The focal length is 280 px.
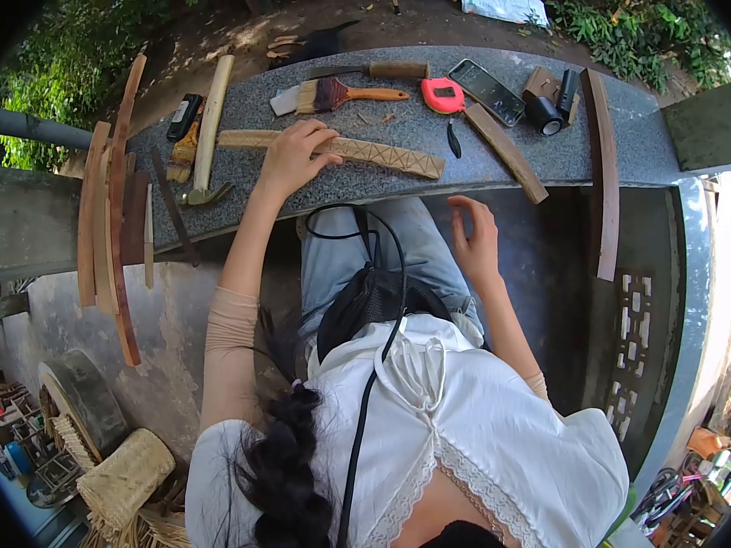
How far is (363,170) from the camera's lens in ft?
1.383

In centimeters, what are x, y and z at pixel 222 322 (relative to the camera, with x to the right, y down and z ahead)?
(-17.6, 5.9, 30.8)

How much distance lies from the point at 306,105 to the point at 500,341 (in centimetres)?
48.5

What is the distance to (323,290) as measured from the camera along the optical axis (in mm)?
503

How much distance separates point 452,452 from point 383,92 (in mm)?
494

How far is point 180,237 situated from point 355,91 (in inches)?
16.12

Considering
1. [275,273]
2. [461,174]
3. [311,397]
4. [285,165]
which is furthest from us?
[275,273]

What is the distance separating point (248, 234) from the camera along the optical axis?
0.336 m

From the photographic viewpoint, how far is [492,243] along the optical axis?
14.28 inches

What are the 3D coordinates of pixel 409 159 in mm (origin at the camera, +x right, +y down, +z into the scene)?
(64, -172, 391)

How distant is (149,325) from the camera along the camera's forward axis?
1.080 m

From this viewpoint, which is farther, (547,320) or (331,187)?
(547,320)

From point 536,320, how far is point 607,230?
749 mm

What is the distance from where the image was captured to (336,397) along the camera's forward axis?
21.8 centimetres

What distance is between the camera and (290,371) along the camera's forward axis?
23.9cm

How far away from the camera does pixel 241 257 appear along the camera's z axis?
1.095 ft

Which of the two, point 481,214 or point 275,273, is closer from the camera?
point 481,214

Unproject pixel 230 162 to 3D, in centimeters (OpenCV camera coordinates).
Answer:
(-24.2, -19.9, 43.0)

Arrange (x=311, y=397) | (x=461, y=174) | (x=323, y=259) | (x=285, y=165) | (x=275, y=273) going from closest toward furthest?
(x=311, y=397), (x=285, y=165), (x=461, y=174), (x=323, y=259), (x=275, y=273)

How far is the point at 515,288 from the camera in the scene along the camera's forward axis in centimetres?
99.9

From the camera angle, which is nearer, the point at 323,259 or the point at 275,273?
the point at 323,259

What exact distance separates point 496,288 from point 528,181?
0.197 m

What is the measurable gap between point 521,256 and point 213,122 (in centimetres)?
109.5
